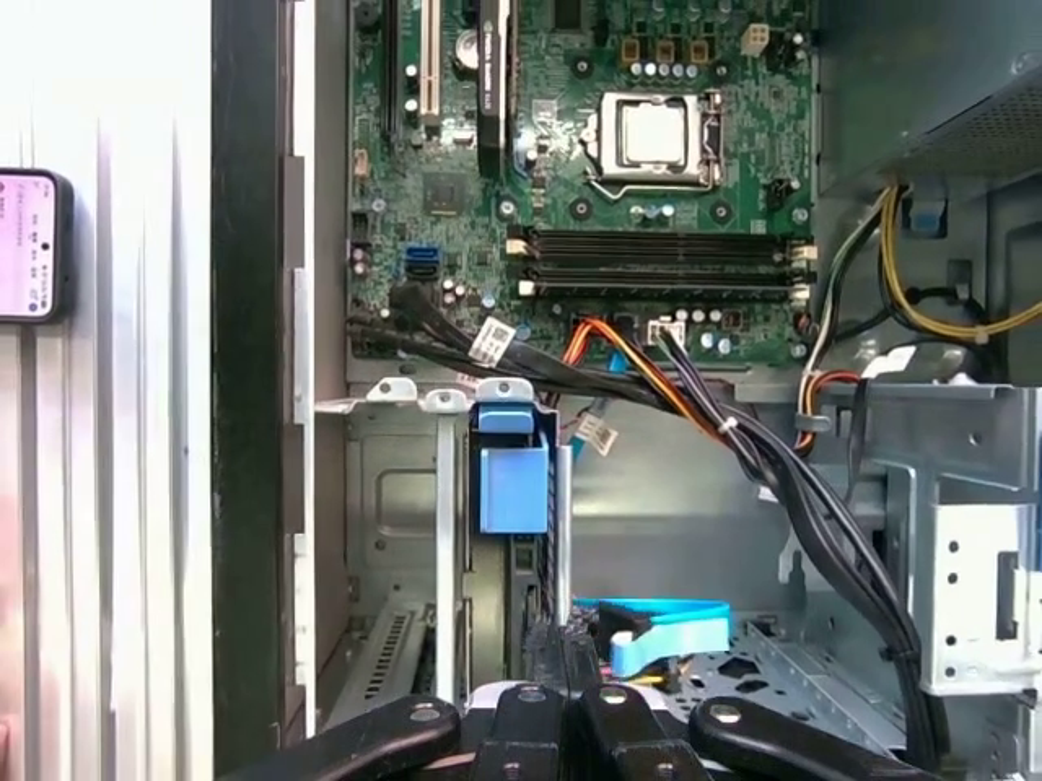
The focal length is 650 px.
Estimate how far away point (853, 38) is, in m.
0.323
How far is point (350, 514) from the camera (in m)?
0.348
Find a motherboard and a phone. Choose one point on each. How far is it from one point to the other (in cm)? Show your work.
Motherboard: pixel (565, 161), depth ≈ 33.8 cm
Phone: pixel (35, 196), depth ≈ 32.9 cm
Difference across the image ≈ 27.5 cm
Depth difference = 33.8 - 32.9 = 0.9 cm
Straight-line distance = √(difference across the image² + depth difference²) = √(27.5² + 0.9²) = 27.5 cm
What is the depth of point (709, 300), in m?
0.339
